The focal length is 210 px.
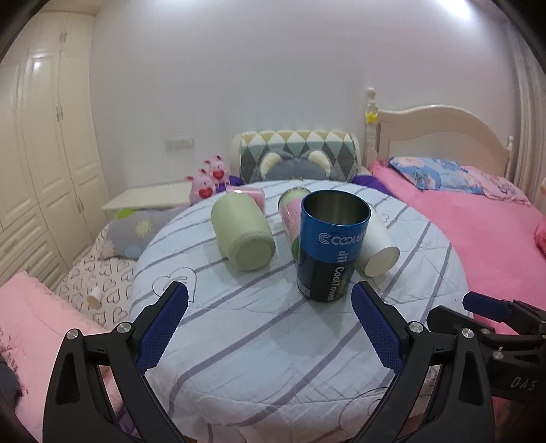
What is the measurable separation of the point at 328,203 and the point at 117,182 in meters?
2.007

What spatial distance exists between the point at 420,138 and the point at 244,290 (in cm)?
151.4

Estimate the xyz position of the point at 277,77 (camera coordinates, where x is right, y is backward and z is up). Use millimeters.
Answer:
(59, -1052, 887)

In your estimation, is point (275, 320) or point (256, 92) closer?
point (275, 320)

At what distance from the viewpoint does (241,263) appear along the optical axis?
258 mm

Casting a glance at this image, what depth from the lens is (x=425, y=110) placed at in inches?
37.75

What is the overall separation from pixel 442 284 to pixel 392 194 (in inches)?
30.07

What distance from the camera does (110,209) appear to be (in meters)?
1.233

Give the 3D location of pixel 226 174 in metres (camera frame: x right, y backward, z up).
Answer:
(-0.209, -1.019, 0.250)

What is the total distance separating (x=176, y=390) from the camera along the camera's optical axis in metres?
0.135

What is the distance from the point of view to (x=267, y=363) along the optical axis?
15.7 cm

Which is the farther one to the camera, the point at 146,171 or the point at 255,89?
the point at 146,171

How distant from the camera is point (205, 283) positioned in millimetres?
253

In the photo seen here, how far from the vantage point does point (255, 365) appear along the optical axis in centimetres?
15.6

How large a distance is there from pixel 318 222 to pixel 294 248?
0.099 metres

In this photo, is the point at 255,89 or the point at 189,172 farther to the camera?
the point at 189,172

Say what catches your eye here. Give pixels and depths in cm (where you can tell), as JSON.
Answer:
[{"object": "bed", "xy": [477, 231]}, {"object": "tall cup", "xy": [331, 245], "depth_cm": 17.3}, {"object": "paper cup", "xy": [377, 250], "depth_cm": 21.4}, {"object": "jar", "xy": [244, 235], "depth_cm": 24.6}, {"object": "can", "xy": [289, 217], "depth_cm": 29.7}]

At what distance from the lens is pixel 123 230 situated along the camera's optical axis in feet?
3.297
